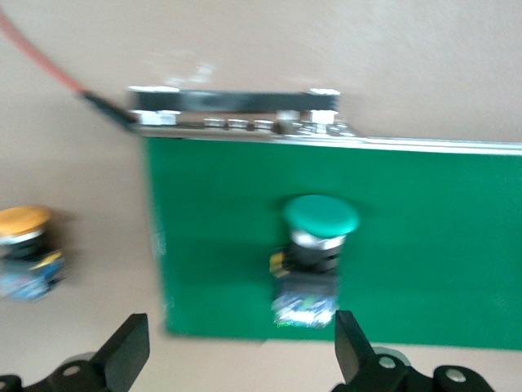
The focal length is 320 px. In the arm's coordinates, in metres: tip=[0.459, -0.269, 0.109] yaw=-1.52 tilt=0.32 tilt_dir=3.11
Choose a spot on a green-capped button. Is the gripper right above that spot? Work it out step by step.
Green-capped button: pixel (325, 216)
Spot straight below the gripper: (249, 262)
Error right in the image ≈ 0.046 m
Error up in the image ≈ 0.039 m
Image right, in the arm's axes = (cos(yaw), sin(yaw)) = (cos(-1.52), sin(-1.52)) = (0.051, -0.999)
Image up, in the arm's axes = (-sin(yaw), cos(yaw)) = (0.999, 0.051)
Move = error right × image right + error up × image up = 0.046 × (0.051, -0.999) + 0.039 × (0.999, 0.051) = (0.041, -0.044) m
New position = tip + move = (0.459, -0.269) + (0.041, -0.044) = (0.500, -0.313) m
Distance to move = √(0.041² + (-0.044)²) = 0.060 m
Lined up (within 0.02 m)? 0.060 ≥ 0.02, so no
